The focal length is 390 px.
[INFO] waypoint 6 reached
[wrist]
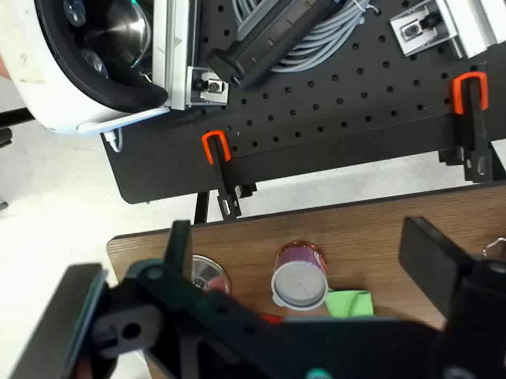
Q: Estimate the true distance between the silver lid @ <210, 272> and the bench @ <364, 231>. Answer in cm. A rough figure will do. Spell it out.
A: twenty-one centimetres
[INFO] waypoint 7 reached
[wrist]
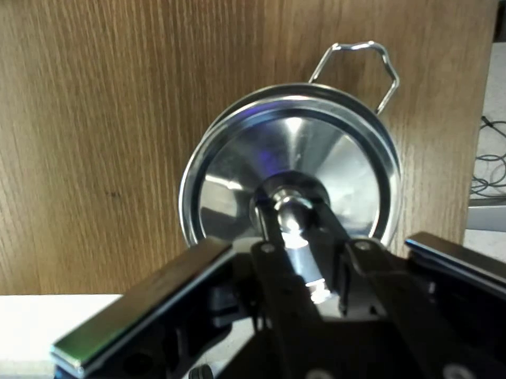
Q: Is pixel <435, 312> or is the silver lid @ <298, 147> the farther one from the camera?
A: the silver lid @ <298, 147>
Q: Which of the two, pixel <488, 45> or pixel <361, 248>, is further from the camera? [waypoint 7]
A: pixel <488, 45>
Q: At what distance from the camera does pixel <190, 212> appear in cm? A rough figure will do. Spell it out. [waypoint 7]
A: eighteen centimetres
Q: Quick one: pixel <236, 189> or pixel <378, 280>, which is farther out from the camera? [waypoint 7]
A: pixel <236, 189>
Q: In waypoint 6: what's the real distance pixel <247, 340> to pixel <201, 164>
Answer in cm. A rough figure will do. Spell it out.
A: forty-one centimetres
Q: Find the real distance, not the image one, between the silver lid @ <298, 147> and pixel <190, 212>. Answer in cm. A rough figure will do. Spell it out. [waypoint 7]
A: six centimetres
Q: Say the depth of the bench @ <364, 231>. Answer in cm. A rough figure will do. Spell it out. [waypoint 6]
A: forty-nine centimetres
